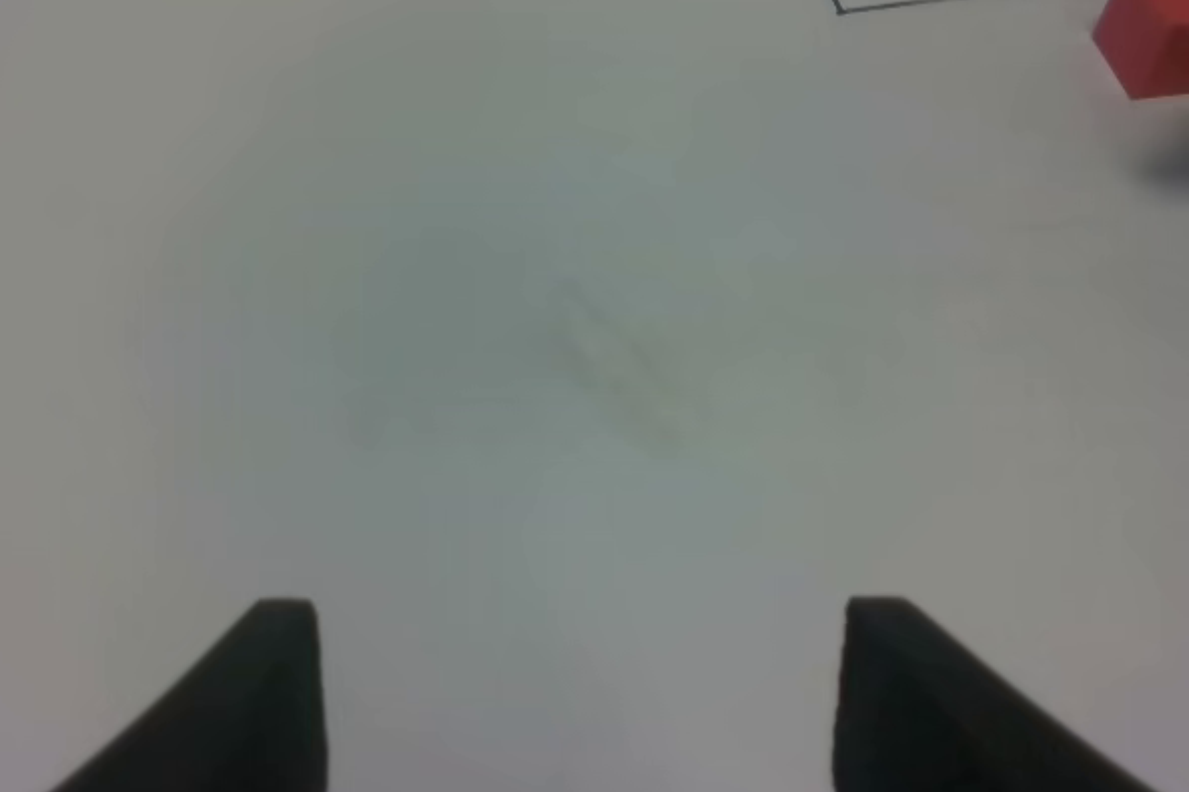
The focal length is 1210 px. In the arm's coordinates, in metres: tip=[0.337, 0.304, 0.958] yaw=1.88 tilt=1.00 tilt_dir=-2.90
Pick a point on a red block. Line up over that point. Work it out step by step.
Red block: at (1149, 33)
Spot straight below the gripper: below the image
Gap right in the image ≈ 0.247 m
Gap up in the image ≈ 0.319 m
Image right, in the arm's axes = (cos(yaw), sin(yaw)) = (cos(1.88), sin(1.88)) = (-0.304, 0.953)
Image up, in the arm's axes = (-sin(yaw), cos(yaw)) = (-0.953, -0.304)
Move = gap right × image right + gap up × image up = 0.247 × (-0.304, 0.953) + 0.319 × (-0.953, -0.304) = (-0.379, 0.138) m
New position = tip + move = (0.337, 0.304) + (-0.379, 0.138) = (-0.042, 0.442) m
Distance to move = √((-0.379)² + 0.138²) = 0.403 m
Lined up to begin with (within 0.02 m)? 0.403 ≥ 0.02, so no
